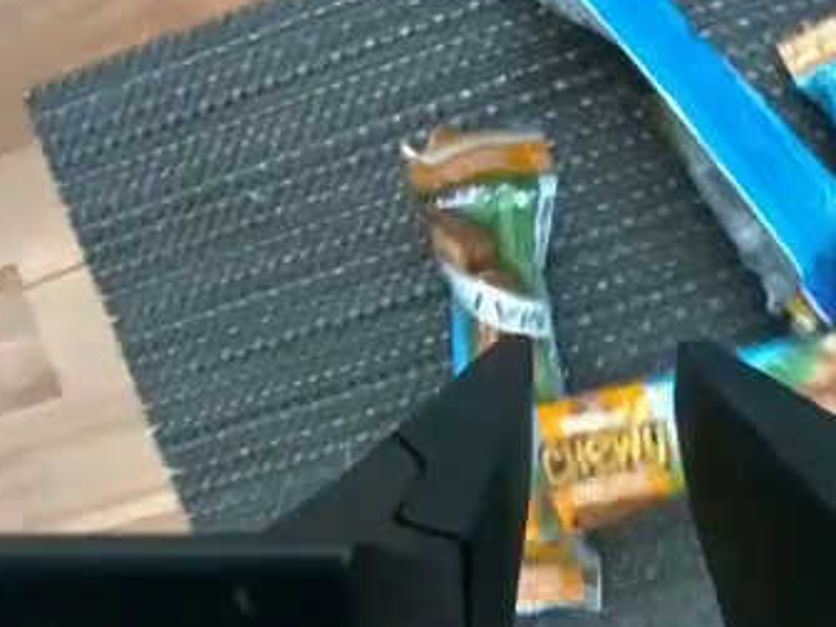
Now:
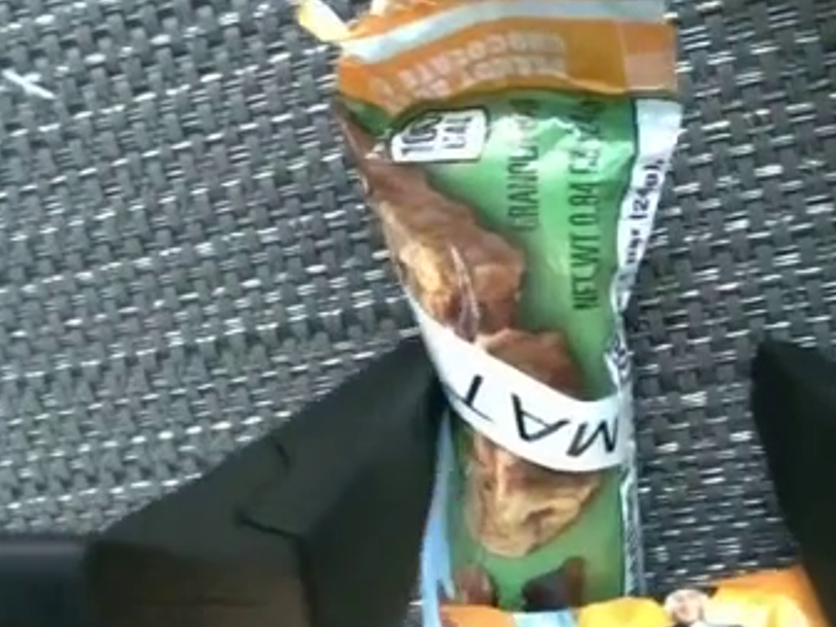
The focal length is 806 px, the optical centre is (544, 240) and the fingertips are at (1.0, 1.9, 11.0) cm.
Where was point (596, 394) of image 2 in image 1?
[531, 296]
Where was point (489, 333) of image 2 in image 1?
[483, 271]
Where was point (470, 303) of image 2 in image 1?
[473, 261]
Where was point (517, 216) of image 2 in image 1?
[492, 225]
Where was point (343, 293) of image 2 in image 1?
[408, 287]
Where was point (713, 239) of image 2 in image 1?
[582, 241]
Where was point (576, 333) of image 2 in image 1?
[521, 272]
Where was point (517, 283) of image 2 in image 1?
[493, 252]
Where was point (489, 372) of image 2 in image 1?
[484, 291]
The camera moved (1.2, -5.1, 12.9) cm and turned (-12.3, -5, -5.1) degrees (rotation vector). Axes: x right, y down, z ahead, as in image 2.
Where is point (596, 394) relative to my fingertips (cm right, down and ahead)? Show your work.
Match in image 1: (531, 296)
Lens distortion: small
Corrected for the turn = (531, 296) rotated by (12.3, 5, 5.1) degrees = (605, 124)
Disparity in y = 124 − 394 = -270 px
Pixels from centre = 124 − 240 = -116 px
Depth = (focal length × move down − pixels from centre × move ahead) ÷ disparity = (806 × (-5.1) − (-116) × 12.9) ÷ (-270) = (-4110.6 − (-1496.4)) ÷ (-270) = -2614.2 ÷ (-270) = 9.7 cm
Right of the camera = (x − centre x) × depth ÷ focal length = (596 − 544) × 9.7 ÷ 806 = 0.6 cm
Down from the camera = (y − centre y) × depth ÷ focal length = (394 − 240) × 9.7 ÷ 806 = 1.9 cm
Offset = (right, down, depth) − fingertips = (0.6, 1.9, 9.7) − (1.0, 1.9, 11.0) = (-0.4, 0.0, -1.3) cm
Would the fingertips close on that exact spot? yes
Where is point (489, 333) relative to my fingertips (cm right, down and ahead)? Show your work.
Match in image 1: (483, 271)
Lens distortion: small
Corrected for the turn = (483, 271) rotated by (12.3, 5, 5.1) degrees = (558, 94)
Disparity in y = 94 − 333 = -239 px
Pixels from centre = 94 − 240 = -146 px
Depth = (focal length × move down − pixels from centre × move ahead) ÷ disparity = (806 × (-5.1) − (-146) × 12.9) ÷ (-239) = (-4110.6 − (-1883.4)) ÷ (-239) = -2227.2 ÷ (-239) = 9.3 cm
Right of the camera = (x − centre x) × depth ÷ focal length = (489 − 544) × 9.3 ÷ 806 = -0.6 cm
Down from the camera = (y − centre y) × depth ÷ focal length = (333 − 240) × 9.3 ÷ 806 = 1.1 cm
Offset = (right, down, depth) − fingertips = (-0.6, 1.1, 9.3) − (1.0, 1.9, 11.0) = (-1.6, -0.8, -1.7) cm
Would the fingertips close on that exact spot? maybe
